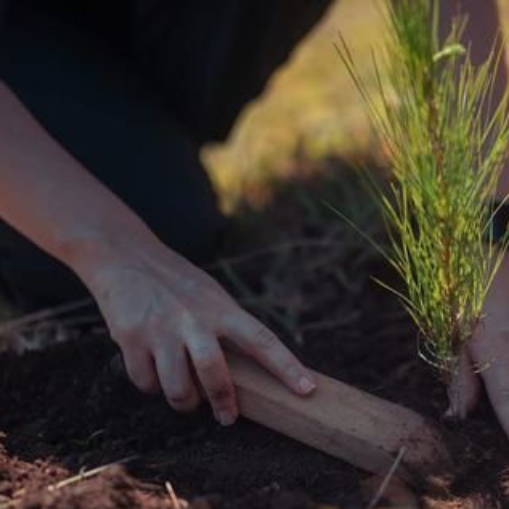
### Please tell me the depth of the tapered wooden stake @ (342,423) as seen from the camera.
1.05 m

### How far away does pixel (162,158) sit from the point where this was shot?
1.34 m

### Tell me which of pixel (222,23) and pixel (5,382) is more distant from the lens.
pixel (222,23)

### Quick check: how far is pixel (222,23) from the tapered wooden stake @ (342,423)?
0.49 m

### Is the gap between the camera and pixel (236,60) smaller than 2 m? Yes or no?
yes

### Report the point-to-point distance between pixel (5,382) and pixel (236,60).
0.41 m

